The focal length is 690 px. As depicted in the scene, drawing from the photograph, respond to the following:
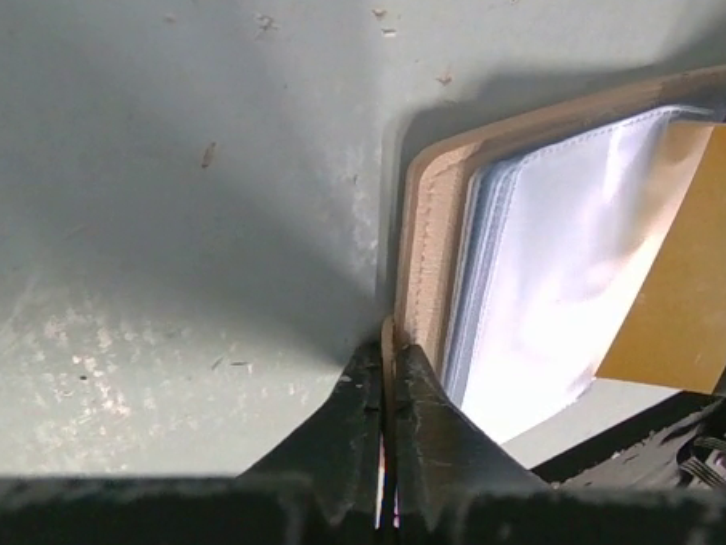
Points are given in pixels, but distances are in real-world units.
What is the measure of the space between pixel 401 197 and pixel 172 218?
0.041 meters

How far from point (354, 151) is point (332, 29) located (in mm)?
21

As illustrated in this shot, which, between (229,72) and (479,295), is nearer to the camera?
(229,72)

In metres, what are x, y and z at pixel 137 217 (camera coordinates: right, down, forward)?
(-0.032, -0.008, 0.101)

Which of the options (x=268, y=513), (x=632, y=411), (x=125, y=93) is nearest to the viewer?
(x=268, y=513)

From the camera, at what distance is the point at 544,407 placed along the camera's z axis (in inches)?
7.46

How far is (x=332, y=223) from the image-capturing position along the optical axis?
0.120 metres

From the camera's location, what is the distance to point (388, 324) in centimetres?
14.4

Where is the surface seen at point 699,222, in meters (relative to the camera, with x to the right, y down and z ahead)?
(0.078, -0.012, 0.155)

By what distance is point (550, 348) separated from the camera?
0.170 metres

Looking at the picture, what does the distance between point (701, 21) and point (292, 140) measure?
0.286 ft

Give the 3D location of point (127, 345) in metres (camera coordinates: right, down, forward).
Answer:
(-0.039, 0.012, 0.116)

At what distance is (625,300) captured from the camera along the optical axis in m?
0.171

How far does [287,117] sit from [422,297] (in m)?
0.051

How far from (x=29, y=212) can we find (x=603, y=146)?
0.331 ft

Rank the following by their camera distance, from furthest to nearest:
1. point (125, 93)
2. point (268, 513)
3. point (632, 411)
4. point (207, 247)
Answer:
point (632, 411) → point (207, 247) → point (125, 93) → point (268, 513)

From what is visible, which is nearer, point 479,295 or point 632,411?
point 479,295

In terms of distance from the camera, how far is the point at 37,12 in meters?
0.078

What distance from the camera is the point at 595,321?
171 mm

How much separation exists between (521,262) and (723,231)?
2.07 inches

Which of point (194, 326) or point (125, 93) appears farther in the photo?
point (194, 326)

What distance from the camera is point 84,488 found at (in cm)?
3.5

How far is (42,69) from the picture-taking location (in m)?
0.083
